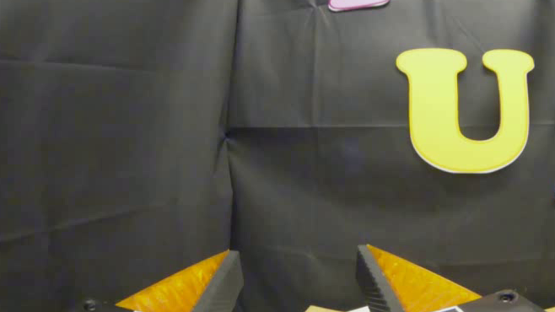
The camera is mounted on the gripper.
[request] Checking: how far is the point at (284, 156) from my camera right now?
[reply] approximately 77.5 cm
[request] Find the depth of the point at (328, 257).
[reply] approximately 70.6 cm
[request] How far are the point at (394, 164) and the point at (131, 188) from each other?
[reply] approximately 66.0 cm
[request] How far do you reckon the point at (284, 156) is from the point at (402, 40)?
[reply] approximately 49.3 cm
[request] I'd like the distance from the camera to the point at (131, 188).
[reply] approximately 61.1 cm
